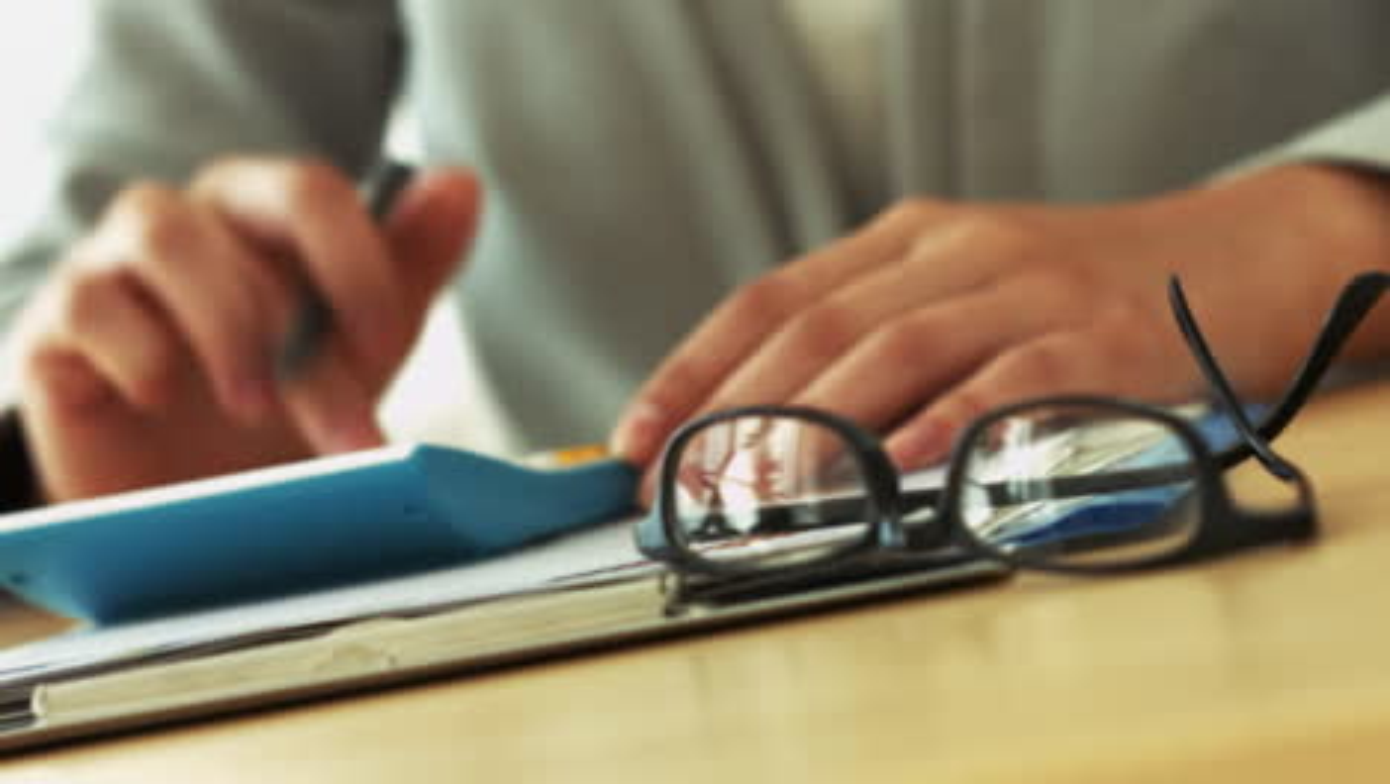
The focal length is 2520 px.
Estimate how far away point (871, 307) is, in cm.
71.4
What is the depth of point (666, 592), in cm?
47.7
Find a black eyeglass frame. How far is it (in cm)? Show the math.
Pixel: (945, 503)
Edges: (660, 497), (1308, 497)
Span in the image = 1308 - 660 = 648 px
Physical span ≈ 12.1 cm
Depth = focal length * physical span / span in the image = 2520 * 12.1 / 648 = 47.1 cm
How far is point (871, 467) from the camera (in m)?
0.481
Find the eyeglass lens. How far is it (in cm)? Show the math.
Pixel: (1079, 488)
Edges: (963, 482), (1198, 494)
Span in the image = sqrt((1198 - 963)^2 + (494 - 482)^2) = 235 px
Physical span ≈ 4.5 cm
Depth = focal length * physical span / span in the image = 2520 * 4.5 / 235 = 48.3 cm
